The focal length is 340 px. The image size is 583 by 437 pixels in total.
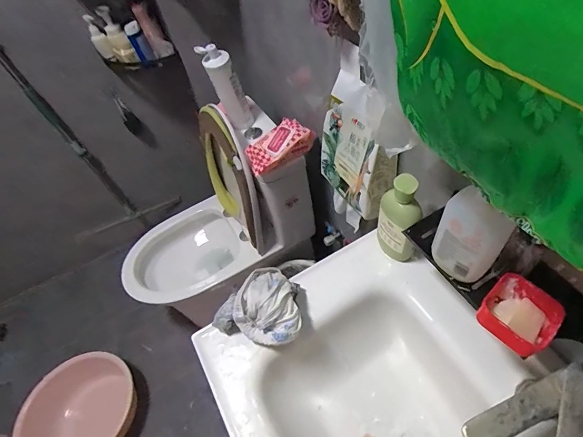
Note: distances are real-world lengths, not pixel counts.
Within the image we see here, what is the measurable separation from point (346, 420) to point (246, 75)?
1063 millimetres

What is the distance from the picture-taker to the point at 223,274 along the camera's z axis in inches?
48.18

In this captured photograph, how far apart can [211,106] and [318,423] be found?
0.860 meters

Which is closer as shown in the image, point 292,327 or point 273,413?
point 292,327

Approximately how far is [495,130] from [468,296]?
1.159 feet

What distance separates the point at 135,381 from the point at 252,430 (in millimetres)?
1130

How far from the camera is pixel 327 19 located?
1.888ft

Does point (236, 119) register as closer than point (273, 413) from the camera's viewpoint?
No

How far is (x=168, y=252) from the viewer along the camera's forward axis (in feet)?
4.580

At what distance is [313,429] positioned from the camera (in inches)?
26.11

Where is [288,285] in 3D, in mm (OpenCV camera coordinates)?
(-2, 122, 636)

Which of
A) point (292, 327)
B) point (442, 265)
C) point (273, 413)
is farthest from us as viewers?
point (273, 413)

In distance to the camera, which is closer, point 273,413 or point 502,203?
point 502,203

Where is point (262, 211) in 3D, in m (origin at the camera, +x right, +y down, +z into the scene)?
(-0.087, -0.022, 1.090)

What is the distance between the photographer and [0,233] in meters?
1.480

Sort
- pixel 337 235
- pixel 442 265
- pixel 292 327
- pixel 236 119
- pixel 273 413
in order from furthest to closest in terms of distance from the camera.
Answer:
pixel 337 235
pixel 236 119
pixel 273 413
pixel 292 327
pixel 442 265

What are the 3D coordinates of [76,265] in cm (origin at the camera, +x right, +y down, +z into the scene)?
(-95.2, 20.9, 166.4)

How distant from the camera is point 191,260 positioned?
1.436 meters

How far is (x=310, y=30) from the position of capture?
38.54 inches

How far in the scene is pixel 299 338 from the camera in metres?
0.645

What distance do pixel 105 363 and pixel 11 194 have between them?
0.721 m

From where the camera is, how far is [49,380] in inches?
52.60

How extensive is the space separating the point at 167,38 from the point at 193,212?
0.594 m
